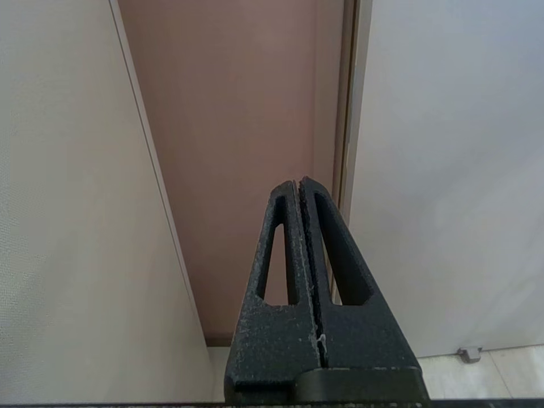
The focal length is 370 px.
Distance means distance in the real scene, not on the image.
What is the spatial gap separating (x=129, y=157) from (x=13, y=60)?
7.65 inches

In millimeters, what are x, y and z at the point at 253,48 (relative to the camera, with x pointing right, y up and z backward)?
(-27, 227, -538)

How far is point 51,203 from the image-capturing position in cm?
29.0

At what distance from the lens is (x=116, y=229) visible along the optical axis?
40.0cm

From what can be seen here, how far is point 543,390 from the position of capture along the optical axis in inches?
31.64

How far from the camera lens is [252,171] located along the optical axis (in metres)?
0.67

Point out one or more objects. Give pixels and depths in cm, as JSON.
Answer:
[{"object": "small door stop", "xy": [469, 353], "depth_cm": 84.9}]

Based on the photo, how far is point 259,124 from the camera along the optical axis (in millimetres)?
610

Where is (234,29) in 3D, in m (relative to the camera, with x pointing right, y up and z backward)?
(-0.053, 0.248, -0.522)

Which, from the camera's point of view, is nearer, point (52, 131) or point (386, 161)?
point (52, 131)

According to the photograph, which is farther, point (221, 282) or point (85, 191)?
point (221, 282)

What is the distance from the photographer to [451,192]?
596mm

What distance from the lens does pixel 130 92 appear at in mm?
448

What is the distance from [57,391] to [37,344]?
0.163 ft

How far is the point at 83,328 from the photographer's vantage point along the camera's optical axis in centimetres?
32.8

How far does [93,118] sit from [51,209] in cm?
11.4

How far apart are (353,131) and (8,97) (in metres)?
0.41

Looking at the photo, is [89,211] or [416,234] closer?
[89,211]
